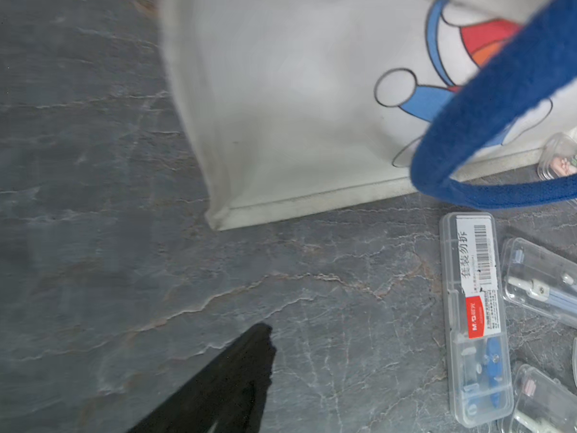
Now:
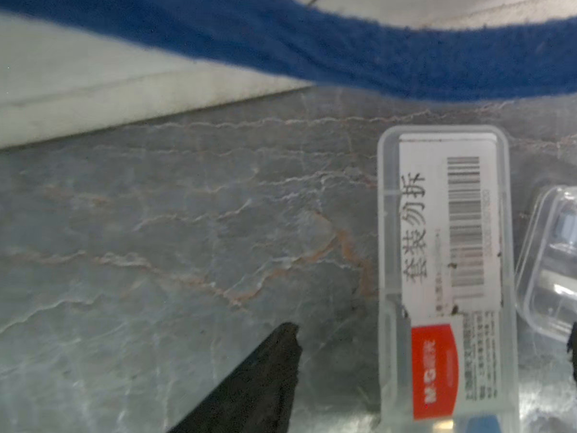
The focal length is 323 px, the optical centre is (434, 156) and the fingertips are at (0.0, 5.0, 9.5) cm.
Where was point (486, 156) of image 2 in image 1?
[487, 224]
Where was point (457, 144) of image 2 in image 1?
[477, 219]
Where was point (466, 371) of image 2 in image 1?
[487, 316]
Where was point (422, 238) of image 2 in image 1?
[467, 259]
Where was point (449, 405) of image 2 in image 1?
[481, 331]
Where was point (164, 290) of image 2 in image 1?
[346, 292]
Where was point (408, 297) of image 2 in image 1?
[463, 284]
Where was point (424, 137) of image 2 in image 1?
[465, 217]
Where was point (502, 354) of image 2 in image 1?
[499, 308]
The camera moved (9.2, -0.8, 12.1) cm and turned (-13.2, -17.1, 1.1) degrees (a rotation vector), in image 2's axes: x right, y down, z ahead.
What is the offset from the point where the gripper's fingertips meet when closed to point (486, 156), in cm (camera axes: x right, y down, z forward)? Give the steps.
Match in image 1: (487, 224)
Lens distortion: small
Without the rotation = (487, 224) rotated by (13.2, 17.1, -1.1) degrees = (593, 149)
Shift in x = 593 - 486 = 107 px
Pixels from centre = 593 - 434 = 159 px
Depth = (focal length × move right - pixels from centre × move ahead) / shift = (323 × 9.2 - 159 × 12.1) / 107 = (2971.6 - 1923.9) / 107 = 1047.7 / 107 = 9.8 cm
Right of the camera = (x - centre x) × depth / focal length = (486 - 434) × 9.8 / 323 = 1.6 cm
Down from the camera = (y - centre y) × depth / focal length = (156 - 156) × 9.8 / 323 = 0.0 cm
Offset = (right, down, depth) - fingertips = (1.6, 0.0, 9.8) - (0.0, 5.0, 9.5) = (1.6, -5.0, 0.3) cm
Is that point where the fingertips would close? no
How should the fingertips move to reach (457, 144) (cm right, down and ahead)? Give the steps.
Match in image 1: (477, 219)
Lens distortion: small
Without the rotation = (477, 219) rotated by (13.2, 17.1, -1.1) degrees = (582, 144)
Shift in x = 582 - 457 = 125 px
Pixels from centre = 582 - 434 = 148 px
Depth = (focal length × move right - pixels from centre × move ahead) / shift = (323 × 9.2 - 148 × 12.1) / 125 = (2971.6 - 1790.8) / 125 = 1180.8 / 125 = 9.4 cm
Right of the camera = (x - centre x) × depth / focal length = (457 - 434) × 9.4 / 323 = 0.7 cm
Down from the camera = (y - centre y) × depth / focal length = (144 - 156) × 9.4 / 323 = -0.3 cm
Offset = (right, down, depth) - fingertips = (0.7, -0.3, 9.4) - (0.0, 5.0, 9.5) = (0.7, -5.3, -0.1) cm
Is that point where the fingertips would close? no
